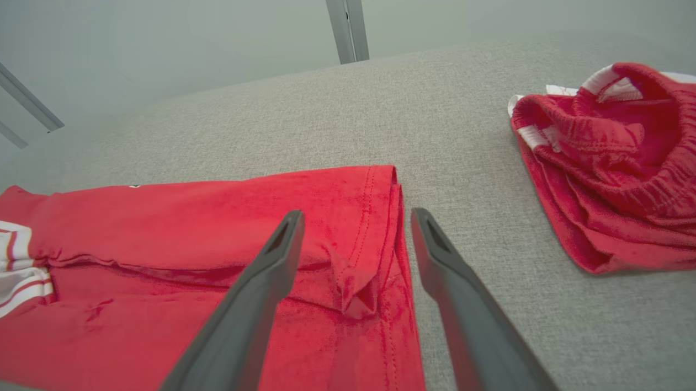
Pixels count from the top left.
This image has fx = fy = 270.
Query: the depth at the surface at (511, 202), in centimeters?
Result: 17.3 cm
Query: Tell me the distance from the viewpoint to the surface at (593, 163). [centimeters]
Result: 13.8 cm
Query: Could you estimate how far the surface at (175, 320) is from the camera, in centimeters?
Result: 15.8 cm
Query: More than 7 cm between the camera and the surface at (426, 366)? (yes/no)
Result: yes
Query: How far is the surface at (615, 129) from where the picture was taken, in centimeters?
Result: 13.1 cm
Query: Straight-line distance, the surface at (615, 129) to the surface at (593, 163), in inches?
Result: 0.7 in
